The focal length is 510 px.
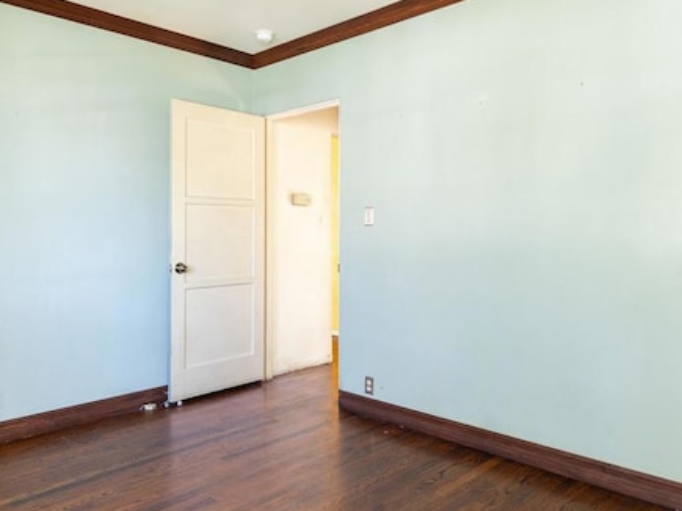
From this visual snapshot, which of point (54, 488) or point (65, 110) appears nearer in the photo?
point (54, 488)

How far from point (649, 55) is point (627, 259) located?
97 cm

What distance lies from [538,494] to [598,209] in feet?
4.68

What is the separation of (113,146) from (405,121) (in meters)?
2.04

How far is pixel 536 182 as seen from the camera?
284 centimetres

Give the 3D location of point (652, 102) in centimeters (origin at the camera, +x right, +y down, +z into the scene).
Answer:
(146, -72, 247)

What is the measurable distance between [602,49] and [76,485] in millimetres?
3427

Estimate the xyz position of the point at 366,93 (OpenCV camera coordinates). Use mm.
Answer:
(174, -1155, 3618)

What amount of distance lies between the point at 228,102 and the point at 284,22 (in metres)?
0.90

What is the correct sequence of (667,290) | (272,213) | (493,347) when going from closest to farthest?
(667,290), (493,347), (272,213)

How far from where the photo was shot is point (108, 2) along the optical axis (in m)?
3.23

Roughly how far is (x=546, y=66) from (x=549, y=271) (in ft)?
3.62

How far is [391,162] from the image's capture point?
3.49m

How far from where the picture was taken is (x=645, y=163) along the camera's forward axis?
2499 millimetres

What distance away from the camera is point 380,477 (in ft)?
8.96

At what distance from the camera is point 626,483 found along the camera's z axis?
259 cm

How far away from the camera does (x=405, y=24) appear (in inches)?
133

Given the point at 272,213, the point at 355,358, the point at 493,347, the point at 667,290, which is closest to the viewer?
the point at 667,290

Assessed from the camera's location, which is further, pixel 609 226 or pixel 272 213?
pixel 272 213

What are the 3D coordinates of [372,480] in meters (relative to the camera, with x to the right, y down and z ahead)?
(0.15, 1.14, 2.70)

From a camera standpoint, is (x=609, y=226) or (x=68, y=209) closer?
(x=609, y=226)

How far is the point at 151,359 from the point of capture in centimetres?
379

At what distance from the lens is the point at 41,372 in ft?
10.5
